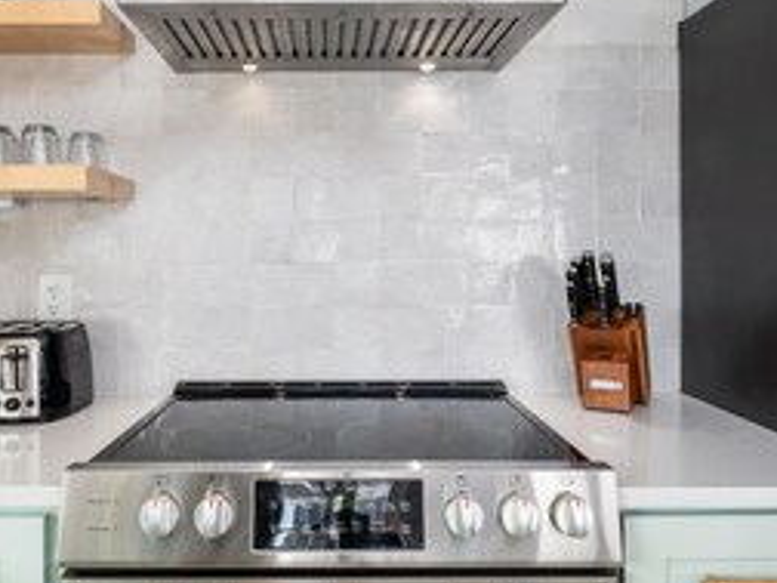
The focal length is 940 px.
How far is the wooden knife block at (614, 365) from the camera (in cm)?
192.1
